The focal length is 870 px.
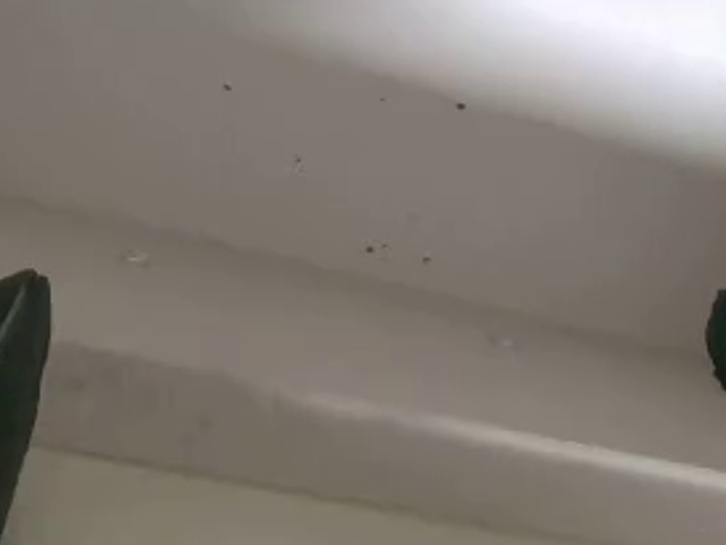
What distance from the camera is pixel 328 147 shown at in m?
0.270

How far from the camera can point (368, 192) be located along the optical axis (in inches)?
10.78

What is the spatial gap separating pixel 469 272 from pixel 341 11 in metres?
0.089

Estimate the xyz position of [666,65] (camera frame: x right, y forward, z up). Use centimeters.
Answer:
(9.4, 28.1, 6.4)

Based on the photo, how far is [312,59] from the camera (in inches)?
10.40

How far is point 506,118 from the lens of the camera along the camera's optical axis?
276 millimetres

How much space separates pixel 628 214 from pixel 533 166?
0.037m

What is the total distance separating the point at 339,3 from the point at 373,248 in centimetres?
7.4

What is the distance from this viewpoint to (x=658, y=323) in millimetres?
295

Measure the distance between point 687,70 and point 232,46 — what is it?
14.2cm

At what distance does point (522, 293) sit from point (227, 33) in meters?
0.123

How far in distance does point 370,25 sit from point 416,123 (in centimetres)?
3.2

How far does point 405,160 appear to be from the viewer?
0.274 meters

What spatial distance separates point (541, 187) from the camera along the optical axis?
0.927ft

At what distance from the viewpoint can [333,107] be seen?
0.268 m

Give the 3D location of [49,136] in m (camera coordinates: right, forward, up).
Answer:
(-0.093, 0.256, 0.040)

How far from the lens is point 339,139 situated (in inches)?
10.61

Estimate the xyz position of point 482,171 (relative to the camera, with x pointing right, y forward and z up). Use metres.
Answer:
(0.037, 0.278, 0.031)
